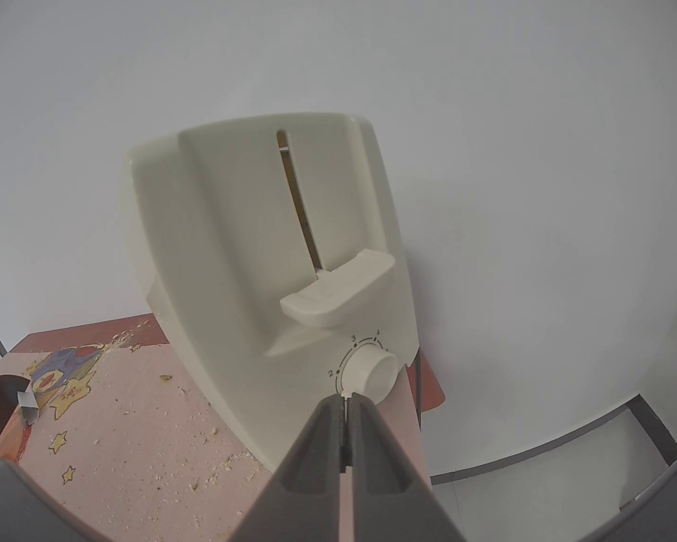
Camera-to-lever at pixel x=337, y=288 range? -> Looking through the camera, the lever at pixel x=337, y=288 is about 9.4 cm away.
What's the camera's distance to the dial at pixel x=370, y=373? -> The picture puts the dial at pixel x=370, y=373 at a depth of 11.0 cm.
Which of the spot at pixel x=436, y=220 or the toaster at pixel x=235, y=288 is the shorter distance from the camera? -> Checking the spot at pixel x=436, y=220 against the toaster at pixel x=235, y=288, the one with less depth is the toaster at pixel x=235, y=288.
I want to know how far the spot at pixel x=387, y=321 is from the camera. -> The estimated depth of the spot at pixel x=387, y=321 from the camera is 13.3 cm.
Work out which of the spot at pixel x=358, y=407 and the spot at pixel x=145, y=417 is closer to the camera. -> The spot at pixel x=358, y=407 and the spot at pixel x=145, y=417 differ in depth, and the closer of them is the spot at pixel x=358, y=407.
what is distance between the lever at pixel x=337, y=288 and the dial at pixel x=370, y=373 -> Taking depth into account, the lever at pixel x=337, y=288 and the dial at pixel x=370, y=373 are 4.7 cm apart.
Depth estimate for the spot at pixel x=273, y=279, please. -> The depth of the spot at pixel x=273, y=279 is 9.0 cm.
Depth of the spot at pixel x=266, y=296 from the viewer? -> The picture puts the spot at pixel x=266, y=296 at a depth of 8.9 cm.
